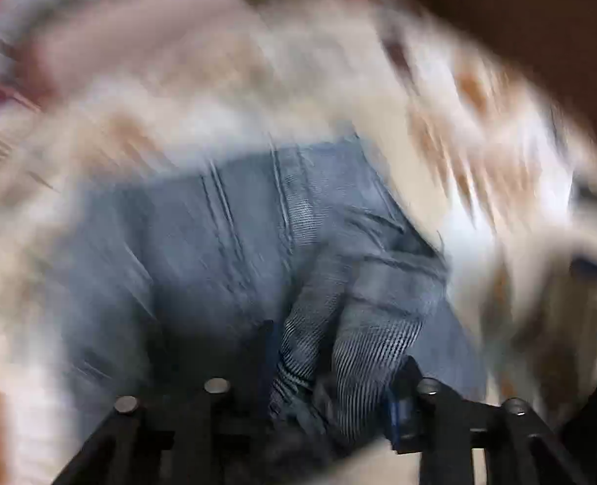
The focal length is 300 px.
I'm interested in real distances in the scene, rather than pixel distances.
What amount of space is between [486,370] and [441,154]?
16.6cm

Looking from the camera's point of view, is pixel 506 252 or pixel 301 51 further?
pixel 301 51

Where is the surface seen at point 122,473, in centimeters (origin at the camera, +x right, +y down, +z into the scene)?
(-3.8, 4.8, 4.1)

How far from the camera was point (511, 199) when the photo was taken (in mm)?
195

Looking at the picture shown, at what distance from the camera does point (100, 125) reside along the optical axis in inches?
11.73

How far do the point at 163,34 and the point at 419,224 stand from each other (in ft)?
1.90

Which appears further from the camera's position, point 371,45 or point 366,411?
point 371,45

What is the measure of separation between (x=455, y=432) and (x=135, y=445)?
0.07 m

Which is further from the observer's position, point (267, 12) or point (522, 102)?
point (267, 12)

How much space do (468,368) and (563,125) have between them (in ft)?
1.15

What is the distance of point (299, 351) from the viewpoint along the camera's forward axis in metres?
0.12

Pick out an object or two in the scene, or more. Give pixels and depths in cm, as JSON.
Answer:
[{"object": "leaf-print blanket", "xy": [493, 171], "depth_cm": 21.2}, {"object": "grey-blue denim pants", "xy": [232, 250], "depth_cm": 16.8}]

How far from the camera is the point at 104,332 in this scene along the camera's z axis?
5.84 inches

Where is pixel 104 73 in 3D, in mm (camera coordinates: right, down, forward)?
(-360, -311, 405)

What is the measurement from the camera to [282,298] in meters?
0.15

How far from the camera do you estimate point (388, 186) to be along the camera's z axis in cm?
19.8

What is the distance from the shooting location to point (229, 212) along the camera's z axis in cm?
18.2

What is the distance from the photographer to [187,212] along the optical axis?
183 mm
